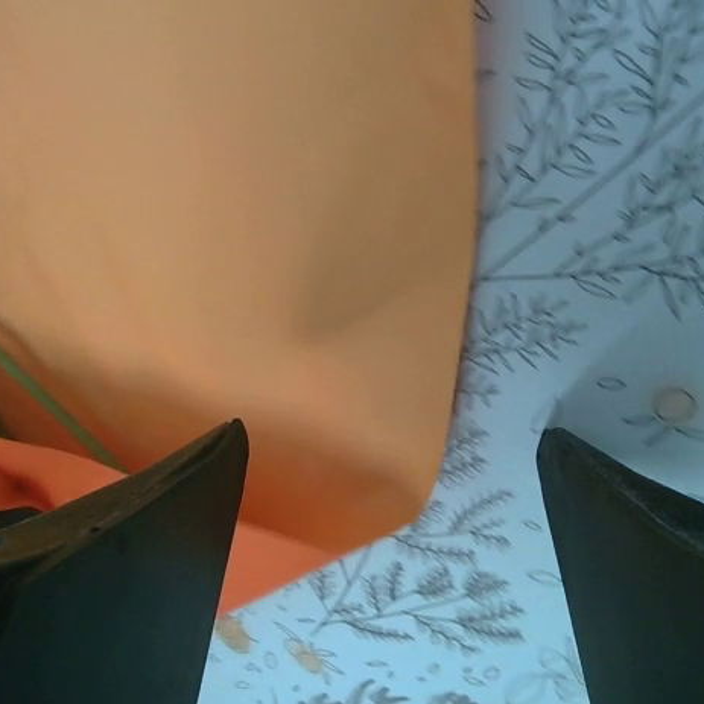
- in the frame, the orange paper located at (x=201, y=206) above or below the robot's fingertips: above
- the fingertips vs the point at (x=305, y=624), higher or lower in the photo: higher
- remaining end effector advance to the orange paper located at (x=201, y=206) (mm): 59
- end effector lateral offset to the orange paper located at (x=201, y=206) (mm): left: 54
